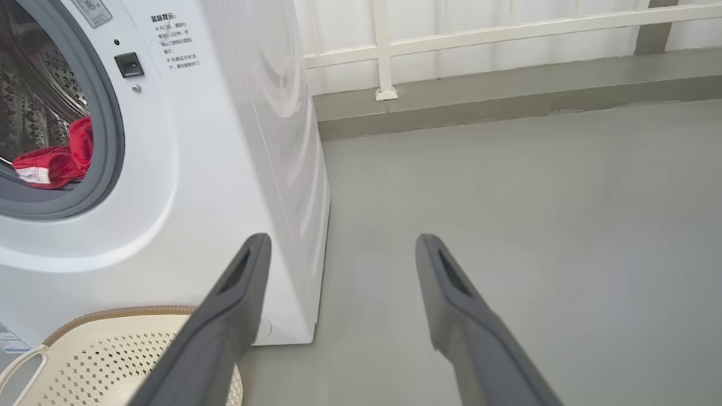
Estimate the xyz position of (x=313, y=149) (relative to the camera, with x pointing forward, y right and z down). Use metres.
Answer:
(0.724, -0.095, -0.107)

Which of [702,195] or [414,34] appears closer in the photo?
[702,195]

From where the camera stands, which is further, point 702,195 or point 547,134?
point 547,134

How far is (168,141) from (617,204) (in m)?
0.83

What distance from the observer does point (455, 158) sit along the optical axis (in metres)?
0.99

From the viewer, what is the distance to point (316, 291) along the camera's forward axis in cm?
64.9

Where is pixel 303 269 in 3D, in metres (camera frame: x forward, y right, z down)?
(0.575, -0.090, 0.103)

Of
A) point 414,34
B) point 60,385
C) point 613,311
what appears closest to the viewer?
point 60,385

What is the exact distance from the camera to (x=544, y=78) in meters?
1.16

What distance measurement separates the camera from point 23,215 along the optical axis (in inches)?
17.63

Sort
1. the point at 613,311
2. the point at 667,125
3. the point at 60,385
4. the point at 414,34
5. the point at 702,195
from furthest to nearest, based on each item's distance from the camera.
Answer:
the point at 414,34, the point at 667,125, the point at 702,195, the point at 613,311, the point at 60,385

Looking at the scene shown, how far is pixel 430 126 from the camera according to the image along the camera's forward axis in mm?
1155

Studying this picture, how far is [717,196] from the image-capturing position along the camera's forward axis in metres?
0.75

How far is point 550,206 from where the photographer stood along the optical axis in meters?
0.81

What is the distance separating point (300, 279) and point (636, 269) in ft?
1.84

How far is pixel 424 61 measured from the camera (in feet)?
4.15

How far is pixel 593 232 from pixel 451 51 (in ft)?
2.58

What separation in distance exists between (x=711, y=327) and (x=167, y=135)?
774mm

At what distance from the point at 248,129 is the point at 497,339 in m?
0.36

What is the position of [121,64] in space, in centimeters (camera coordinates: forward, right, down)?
(33.6, -23.7, -13.7)

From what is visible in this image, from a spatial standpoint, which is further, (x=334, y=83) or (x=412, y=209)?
(x=334, y=83)

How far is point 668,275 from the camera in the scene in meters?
0.63

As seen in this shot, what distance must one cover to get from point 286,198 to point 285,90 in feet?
0.55
